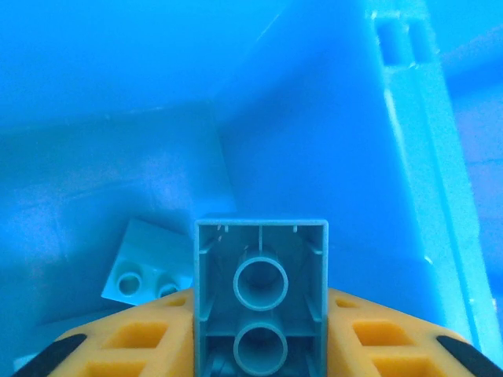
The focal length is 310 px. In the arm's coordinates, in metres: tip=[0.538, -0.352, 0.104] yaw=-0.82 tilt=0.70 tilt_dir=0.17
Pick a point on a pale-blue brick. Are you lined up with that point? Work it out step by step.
Pale-blue brick: at (261, 267)
Going straight down, the gripper lands at: (259, 304)
Offset right in the image ≈ -0.007 m
Offset up in the image ≈ 0.013 m
Image right, in the arm's axes = (cos(yaw), sin(yaw)) = (cos(-0.82), sin(-0.82)) = (0.682, -0.731)
Image up, in the arm's axes = (-sin(yaw), cos(yaw)) = (0.731, 0.682)
Move = offset right × image right + offset up × image up = -0.007 × (0.682, -0.731) + 0.013 × (0.731, 0.682) = (0.005, 0.014) m
New position = tip + move = (0.538, -0.352) + (0.005, 0.014) = (0.543, -0.338) m
Length of the move = √(0.005² + 0.014²) = 0.015 m
Lined up (within 0.02 m)? 0.015 < 0.02, so yes
